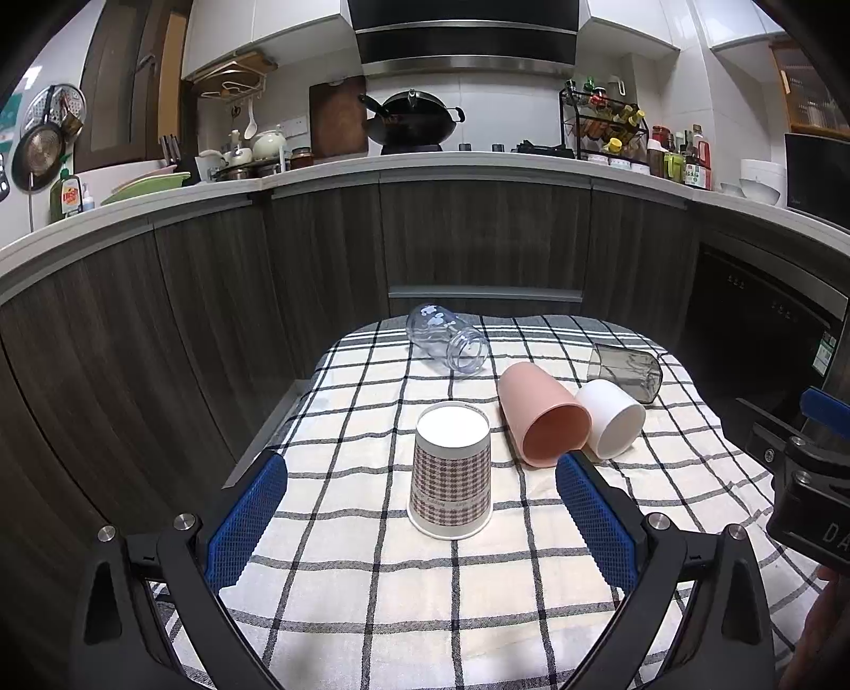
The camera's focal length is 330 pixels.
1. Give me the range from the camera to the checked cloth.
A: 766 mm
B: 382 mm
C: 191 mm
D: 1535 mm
C
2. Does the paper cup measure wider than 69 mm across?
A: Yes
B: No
B
